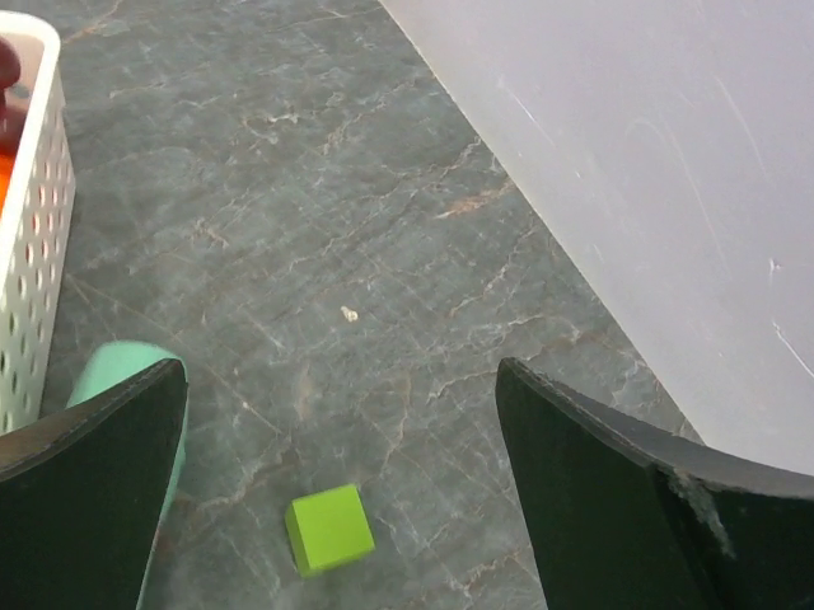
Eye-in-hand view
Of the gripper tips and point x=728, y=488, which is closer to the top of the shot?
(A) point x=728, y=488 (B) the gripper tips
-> (B)
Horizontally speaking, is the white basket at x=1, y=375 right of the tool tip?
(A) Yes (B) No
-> (B)
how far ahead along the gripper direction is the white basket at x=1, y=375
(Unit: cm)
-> 0.8 centimeters
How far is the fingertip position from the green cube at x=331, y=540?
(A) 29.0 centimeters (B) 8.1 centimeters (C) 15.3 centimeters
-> (B)
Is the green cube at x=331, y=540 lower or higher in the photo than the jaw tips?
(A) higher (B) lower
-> (B)
